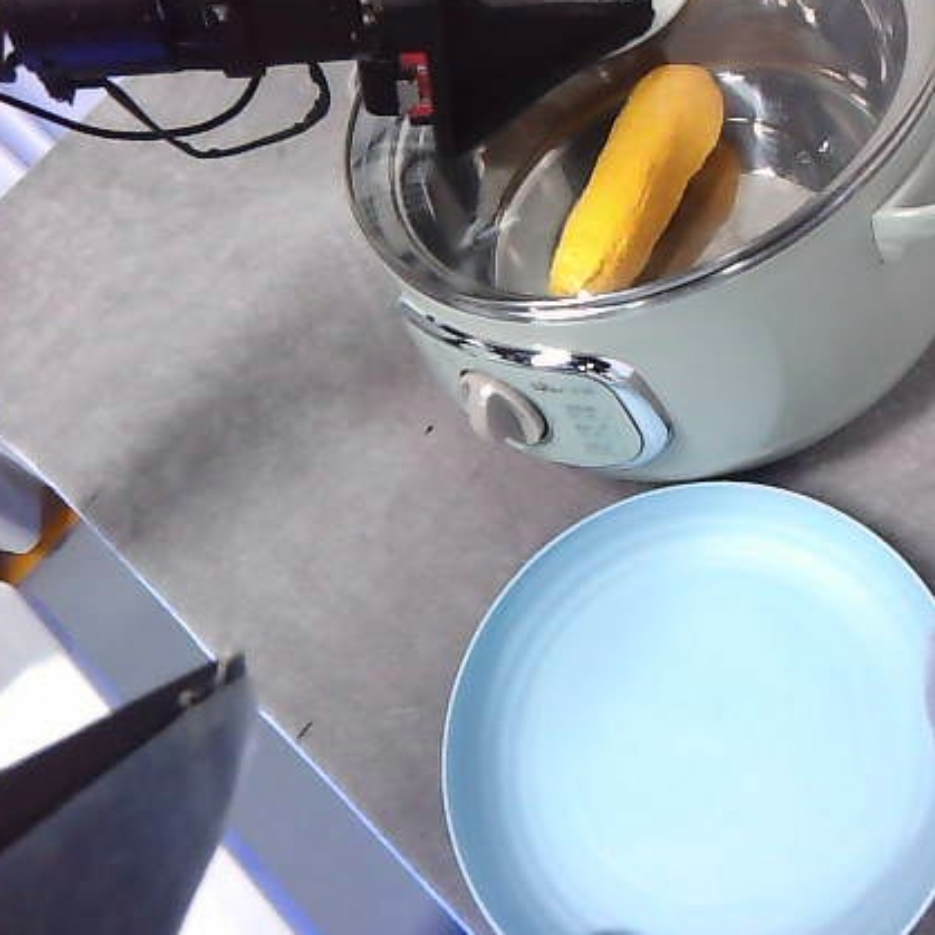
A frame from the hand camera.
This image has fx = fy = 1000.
(1) Please give the three-axis offset from the jaws to the plate at (704, 735). No need to be exact. Use a full sentence.
Solution: Move 4 centimetres to the right, 16 centimetres down and 21 centimetres forward.
(2) What's the offset between my fingertips and the corn at (634, 175), per axis of my own frame? No need to be exact. Use a full sentence.
Solution: It needs 2 centimetres to the right, 4 centimetres up and 32 centimetres forward.
(3) If you want to line up with the steamer at (757, 333), is it a left or a right move? Tell me briefly.
Solution: My answer: right.
(4) How far is the steamer at (757, 333) in front of your fingers, counting only the direction they point? No need to be exact. Tell me briefly.
Solution: 23 centimetres or so.
